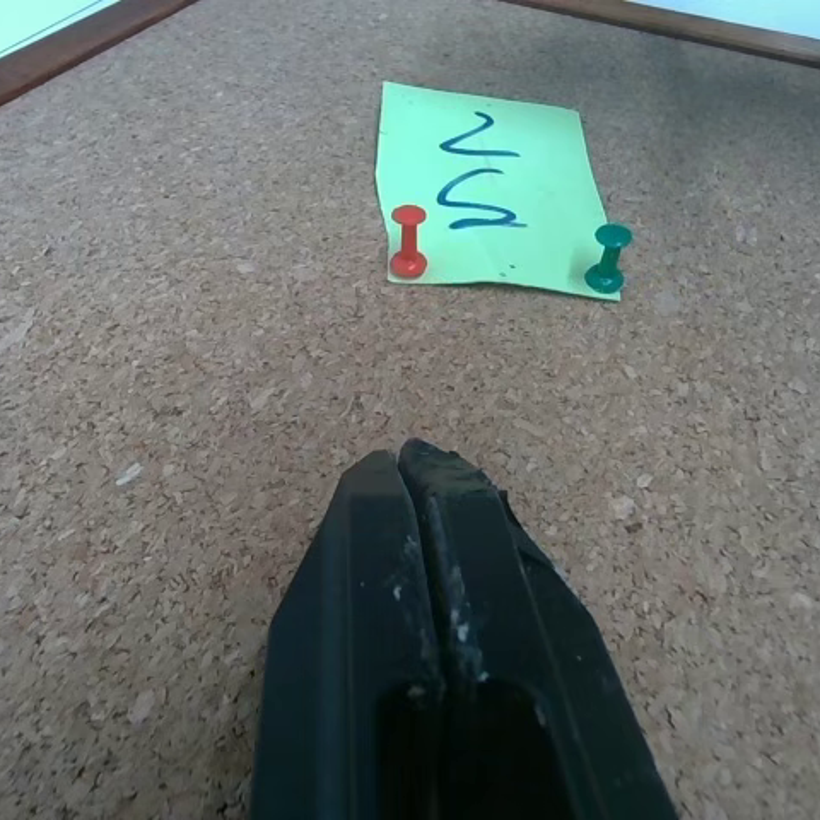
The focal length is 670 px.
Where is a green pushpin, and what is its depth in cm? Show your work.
Position in the image: (607, 260)
Opposite edges: (601, 293), (614, 224)
Apparent span = √((614 − 601)² + (293 − 224)²) = 70 px
Physical span ≈ 1.4 cm
Depth = focal length × physical span / apparent span = 670 × 1.4 / 70 = 13.4 cm
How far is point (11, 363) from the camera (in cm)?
12.0
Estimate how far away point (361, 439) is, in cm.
11.2
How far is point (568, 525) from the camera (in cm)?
10.3
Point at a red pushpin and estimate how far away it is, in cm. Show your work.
Position in the image: (410, 241)
Opposite edges: (408, 205), (408, 279)
Apparent span = 279 − 205 = 74 px
Physical span ≈ 1.5 cm
Depth = focal length × physical span / apparent span = 670 × 1.5 / 74 = 13.6 cm
